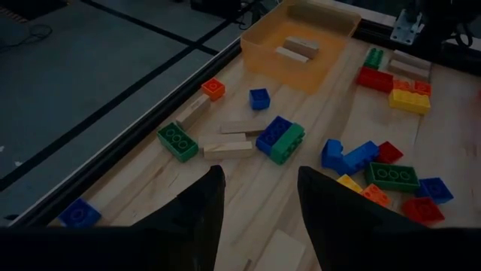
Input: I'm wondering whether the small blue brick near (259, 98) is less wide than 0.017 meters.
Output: no
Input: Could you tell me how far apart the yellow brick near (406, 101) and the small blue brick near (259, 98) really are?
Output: 0.276 meters
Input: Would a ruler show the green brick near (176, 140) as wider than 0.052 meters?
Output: no
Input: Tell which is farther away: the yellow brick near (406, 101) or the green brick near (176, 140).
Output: the yellow brick
